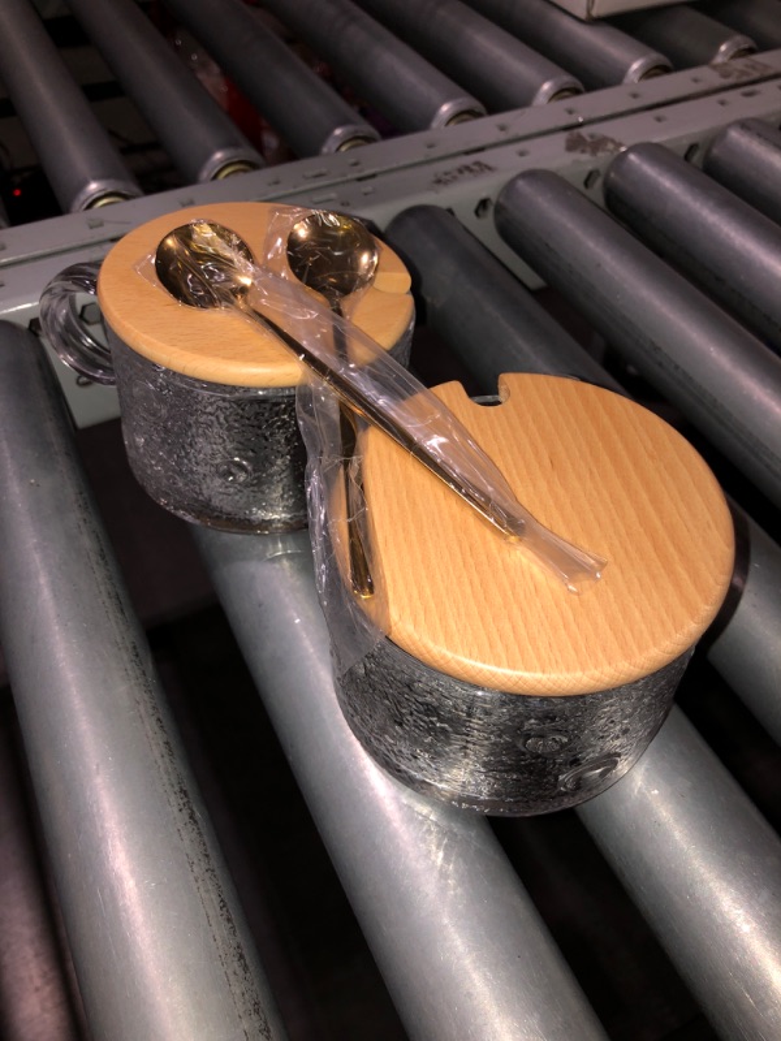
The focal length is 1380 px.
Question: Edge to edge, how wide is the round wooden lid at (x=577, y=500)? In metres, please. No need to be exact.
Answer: 0.09

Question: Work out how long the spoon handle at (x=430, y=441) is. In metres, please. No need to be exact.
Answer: 0.12

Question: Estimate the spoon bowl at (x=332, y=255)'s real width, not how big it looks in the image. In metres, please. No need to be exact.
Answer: 0.03

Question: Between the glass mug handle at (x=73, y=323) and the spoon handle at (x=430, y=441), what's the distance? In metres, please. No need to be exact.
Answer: 0.16

